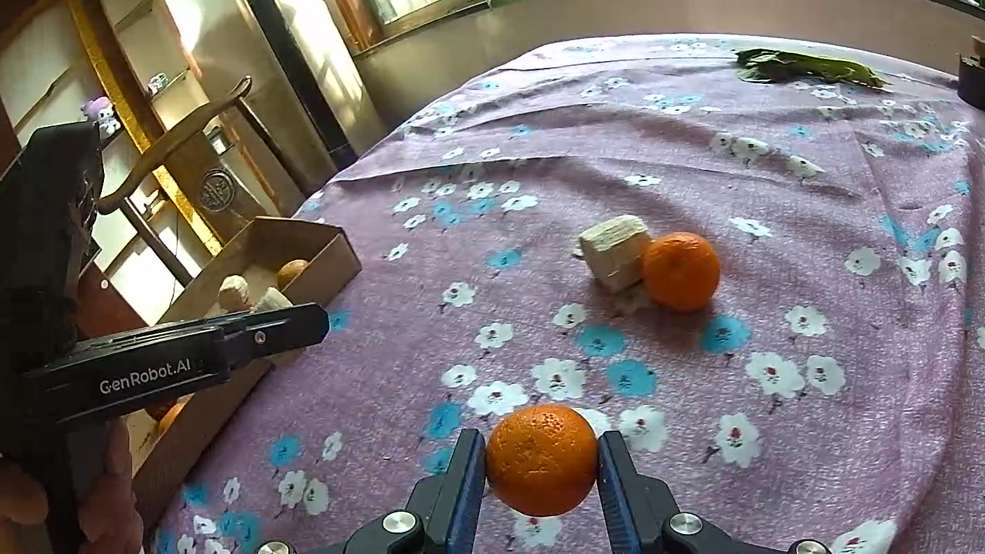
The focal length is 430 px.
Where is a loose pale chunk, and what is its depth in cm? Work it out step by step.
Location: (616, 252)
Edge pixels: (606, 221), (632, 286)
Apparent span = sqrt((632 - 606)**2 + (286 - 221)**2) = 70 px
Physical span ~ 3.5 cm
Depth = focal length * physical span / apparent span = 430 * 3.5 / 70 = 21.5 cm
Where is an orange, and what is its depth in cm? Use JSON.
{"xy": [682, 270], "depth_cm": 18.2}
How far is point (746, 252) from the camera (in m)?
0.199
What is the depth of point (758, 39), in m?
0.454
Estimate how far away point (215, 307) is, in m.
0.358
